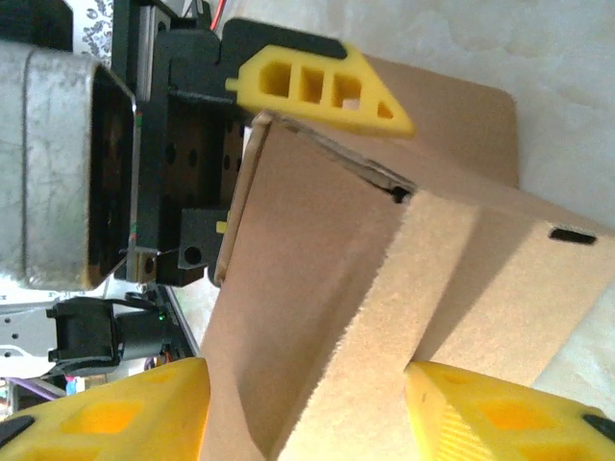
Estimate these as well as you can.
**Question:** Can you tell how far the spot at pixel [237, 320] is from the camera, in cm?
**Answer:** 10.9 centimeters

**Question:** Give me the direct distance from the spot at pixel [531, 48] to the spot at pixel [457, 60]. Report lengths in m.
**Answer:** 0.039 meters

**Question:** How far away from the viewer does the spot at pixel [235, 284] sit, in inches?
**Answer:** 4.4 inches

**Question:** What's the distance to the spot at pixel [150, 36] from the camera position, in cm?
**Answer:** 12.0 centimeters

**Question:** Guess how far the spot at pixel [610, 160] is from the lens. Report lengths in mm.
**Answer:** 159 millimeters

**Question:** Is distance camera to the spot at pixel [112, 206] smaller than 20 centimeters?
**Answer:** yes

